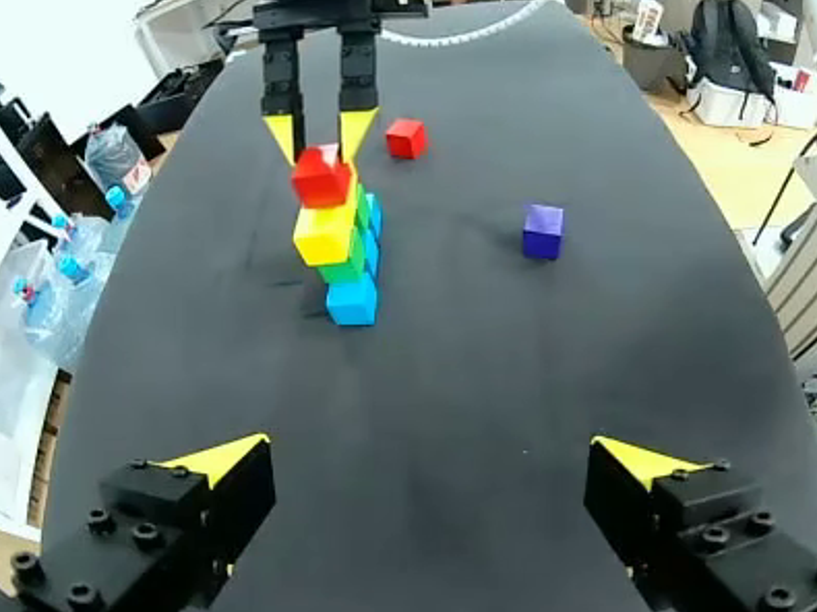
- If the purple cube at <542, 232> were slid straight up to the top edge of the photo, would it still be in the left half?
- No.
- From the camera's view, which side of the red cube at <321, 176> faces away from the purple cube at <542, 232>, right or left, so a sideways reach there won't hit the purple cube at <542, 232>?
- Left.
